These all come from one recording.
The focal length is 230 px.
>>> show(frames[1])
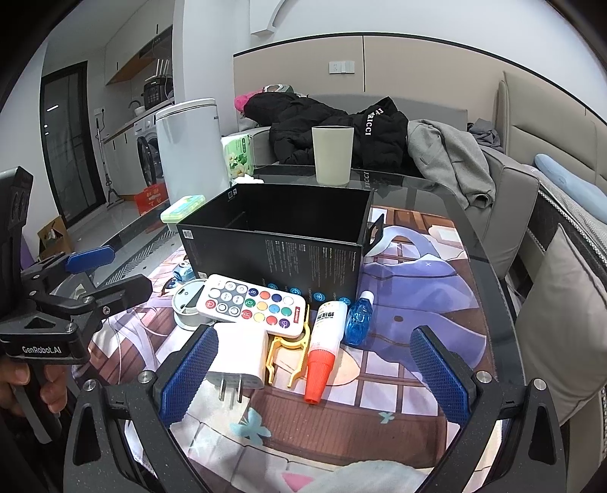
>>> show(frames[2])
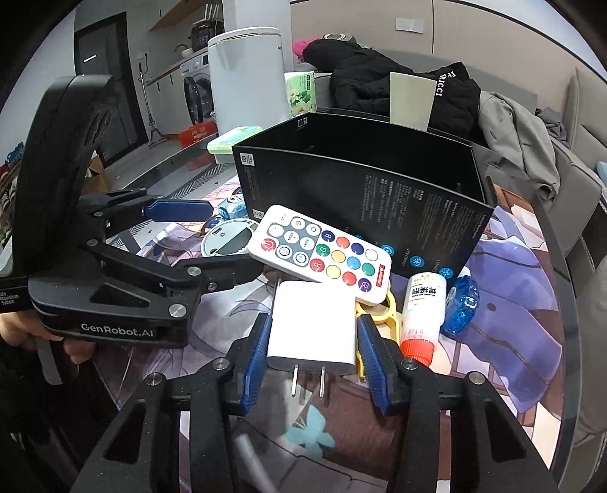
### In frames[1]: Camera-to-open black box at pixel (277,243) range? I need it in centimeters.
17.3

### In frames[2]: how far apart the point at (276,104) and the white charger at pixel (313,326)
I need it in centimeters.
39.9

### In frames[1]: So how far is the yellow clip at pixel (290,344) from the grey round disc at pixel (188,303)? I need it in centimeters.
10.4

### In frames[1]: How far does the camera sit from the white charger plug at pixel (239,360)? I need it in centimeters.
13.7

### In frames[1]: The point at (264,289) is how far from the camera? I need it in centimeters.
19.2

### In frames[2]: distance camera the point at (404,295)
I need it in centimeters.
14.5

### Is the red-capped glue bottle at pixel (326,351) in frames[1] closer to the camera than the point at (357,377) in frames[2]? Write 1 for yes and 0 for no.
0

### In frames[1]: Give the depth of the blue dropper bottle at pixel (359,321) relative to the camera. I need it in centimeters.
16.0

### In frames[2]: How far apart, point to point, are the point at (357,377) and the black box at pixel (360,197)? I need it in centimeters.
10.1

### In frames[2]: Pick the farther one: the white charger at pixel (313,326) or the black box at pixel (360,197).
black box

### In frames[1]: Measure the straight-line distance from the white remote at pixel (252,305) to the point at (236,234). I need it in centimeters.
5.9

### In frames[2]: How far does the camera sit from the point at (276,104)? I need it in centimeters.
34.4

